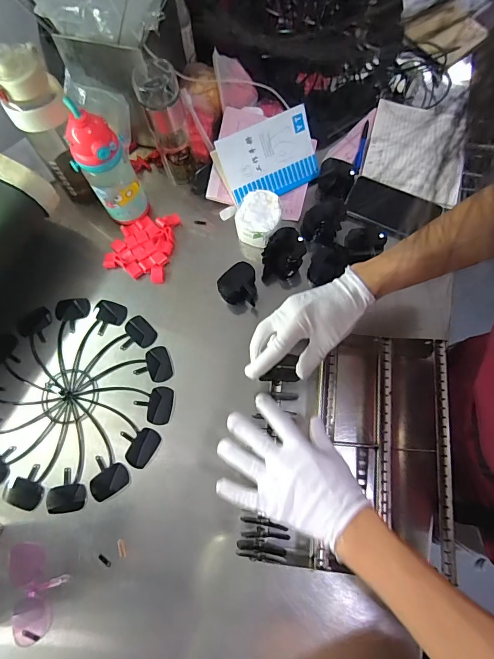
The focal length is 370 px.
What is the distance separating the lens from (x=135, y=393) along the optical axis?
59.1 centimetres

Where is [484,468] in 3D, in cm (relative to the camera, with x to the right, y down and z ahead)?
(34.7, 20.3, 54.1)

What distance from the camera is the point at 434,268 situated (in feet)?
1.47

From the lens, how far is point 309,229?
0.64m

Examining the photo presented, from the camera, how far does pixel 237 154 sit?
64.3 cm

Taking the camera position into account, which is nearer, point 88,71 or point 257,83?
point 88,71

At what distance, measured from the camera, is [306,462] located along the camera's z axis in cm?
42.5

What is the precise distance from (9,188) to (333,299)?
1.693ft

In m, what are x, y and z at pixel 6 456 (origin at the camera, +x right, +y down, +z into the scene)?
(-0.374, 0.197, 0.575)

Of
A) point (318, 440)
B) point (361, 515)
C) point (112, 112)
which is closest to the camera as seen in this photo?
point (361, 515)

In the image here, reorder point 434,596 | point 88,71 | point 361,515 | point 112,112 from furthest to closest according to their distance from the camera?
point 112,112
point 88,71
point 361,515
point 434,596

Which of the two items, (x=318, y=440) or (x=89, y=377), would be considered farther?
(x=89, y=377)

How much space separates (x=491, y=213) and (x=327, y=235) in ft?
0.85

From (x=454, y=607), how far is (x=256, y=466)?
0.724 feet

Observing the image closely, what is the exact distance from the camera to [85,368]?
2.000 feet

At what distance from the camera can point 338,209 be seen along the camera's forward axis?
64.5cm

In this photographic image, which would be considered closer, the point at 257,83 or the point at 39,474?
the point at 39,474

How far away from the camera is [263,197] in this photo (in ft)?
2.07

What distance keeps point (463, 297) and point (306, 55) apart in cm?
56.3

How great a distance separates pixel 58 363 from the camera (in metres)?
0.62

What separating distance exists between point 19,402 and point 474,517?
2.341 feet

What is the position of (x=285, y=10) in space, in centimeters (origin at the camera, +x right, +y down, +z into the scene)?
(7.5, -61.8, 71.8)

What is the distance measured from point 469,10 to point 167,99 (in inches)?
31.06
